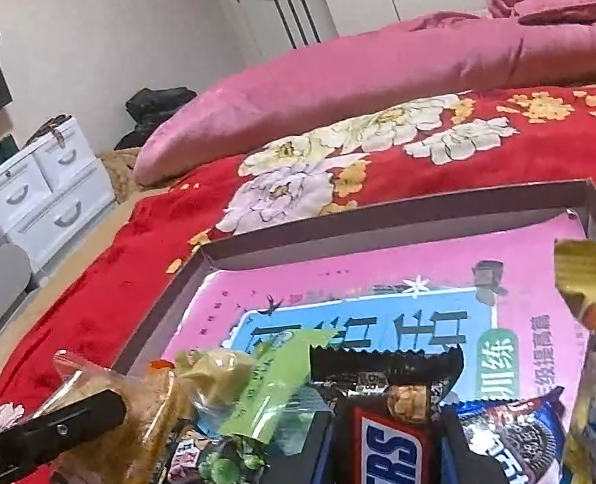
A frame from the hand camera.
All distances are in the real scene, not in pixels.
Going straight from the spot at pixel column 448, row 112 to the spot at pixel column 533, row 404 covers 15.1 inches.
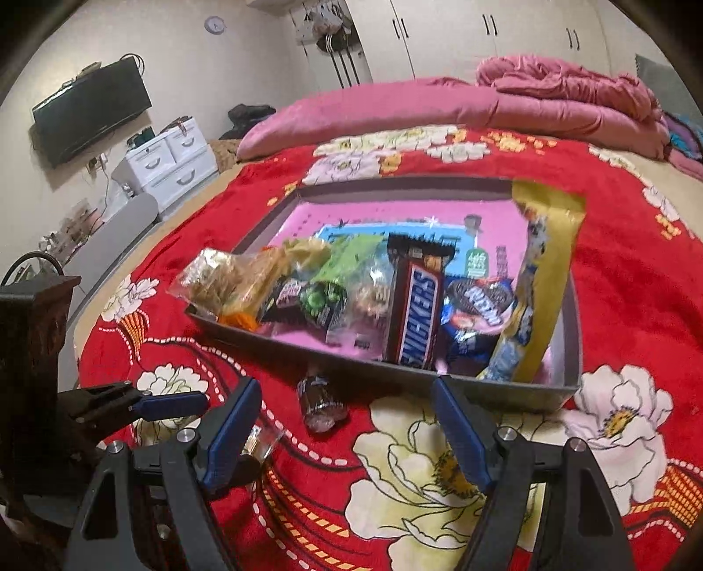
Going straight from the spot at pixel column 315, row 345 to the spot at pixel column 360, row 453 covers 3.3 inches.
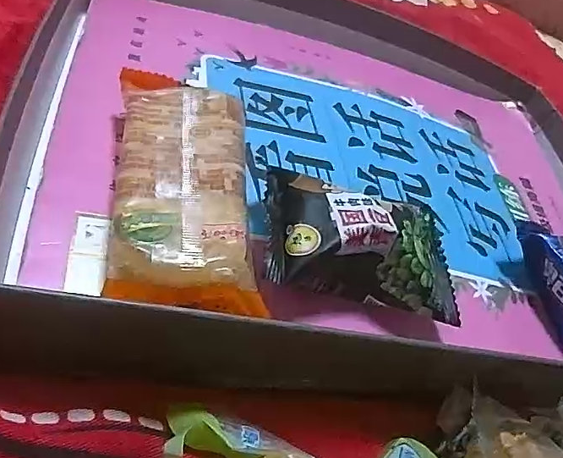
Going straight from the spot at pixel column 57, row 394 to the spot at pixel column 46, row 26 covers 5.4 inches.
